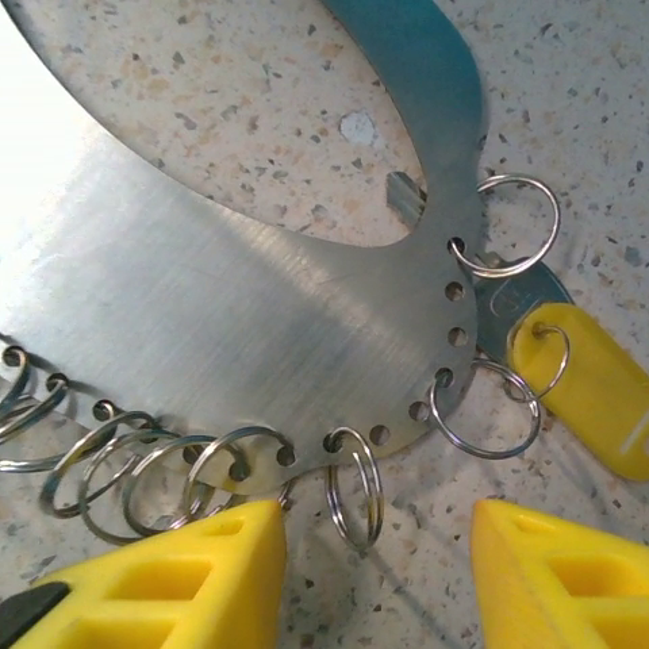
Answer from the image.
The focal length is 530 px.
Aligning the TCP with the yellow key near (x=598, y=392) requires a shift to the right.
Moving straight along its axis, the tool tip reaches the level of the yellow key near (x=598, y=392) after 33 mm.
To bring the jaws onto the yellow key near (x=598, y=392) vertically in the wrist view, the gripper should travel 7 mm up.
